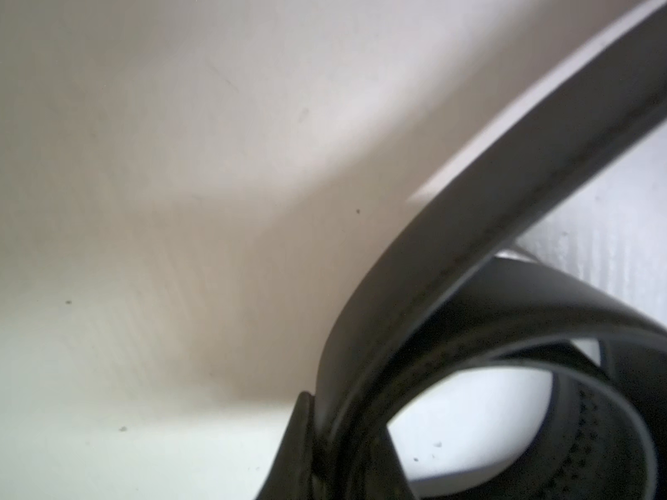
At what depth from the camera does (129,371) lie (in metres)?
0.101

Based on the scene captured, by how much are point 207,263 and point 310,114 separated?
0.053 m

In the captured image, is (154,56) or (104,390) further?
(104,390)

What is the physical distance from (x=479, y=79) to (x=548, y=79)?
1.8 centimetres

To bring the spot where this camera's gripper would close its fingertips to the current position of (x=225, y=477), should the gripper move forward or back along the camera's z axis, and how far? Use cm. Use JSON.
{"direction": "forward", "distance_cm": 2.1}

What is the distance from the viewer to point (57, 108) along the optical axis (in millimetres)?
76

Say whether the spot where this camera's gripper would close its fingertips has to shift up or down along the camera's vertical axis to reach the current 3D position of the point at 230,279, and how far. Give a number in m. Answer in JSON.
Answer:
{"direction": "up", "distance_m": 0.041}

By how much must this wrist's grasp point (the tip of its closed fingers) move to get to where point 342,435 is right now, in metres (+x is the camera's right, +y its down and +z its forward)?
(0.001, -0.008, -0.028)

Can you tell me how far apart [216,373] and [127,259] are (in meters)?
0.047

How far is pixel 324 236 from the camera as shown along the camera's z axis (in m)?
0.086

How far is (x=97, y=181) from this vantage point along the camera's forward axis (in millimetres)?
81

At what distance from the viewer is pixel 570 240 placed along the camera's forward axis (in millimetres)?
85

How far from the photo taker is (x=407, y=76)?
72mm

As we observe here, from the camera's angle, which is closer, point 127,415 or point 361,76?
point 361,76

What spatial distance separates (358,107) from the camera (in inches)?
2.91

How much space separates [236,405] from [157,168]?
82mm

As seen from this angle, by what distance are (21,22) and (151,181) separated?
44mm

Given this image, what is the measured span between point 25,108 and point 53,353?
75 mm

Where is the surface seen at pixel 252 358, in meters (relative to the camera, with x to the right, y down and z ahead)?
(-0.029, 0.036, 0.100)

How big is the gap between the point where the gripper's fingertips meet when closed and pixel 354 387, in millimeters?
35

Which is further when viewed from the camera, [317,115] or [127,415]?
[127,415]

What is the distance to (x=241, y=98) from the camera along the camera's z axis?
0.244 ft

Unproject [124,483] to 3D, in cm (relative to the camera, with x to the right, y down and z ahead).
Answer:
(-8.6, 9.0, 11.6)

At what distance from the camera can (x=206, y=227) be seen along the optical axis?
85mm

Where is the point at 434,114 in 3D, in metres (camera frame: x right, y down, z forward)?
(0.027, -0.034, 0.074)
